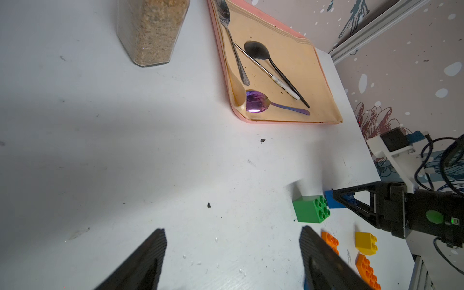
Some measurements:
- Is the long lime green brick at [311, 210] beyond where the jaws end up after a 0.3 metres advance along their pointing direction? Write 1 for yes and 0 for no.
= 0
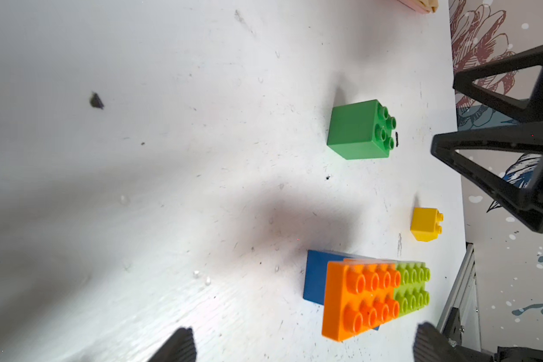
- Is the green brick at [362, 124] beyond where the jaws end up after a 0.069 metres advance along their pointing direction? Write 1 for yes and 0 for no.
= 1
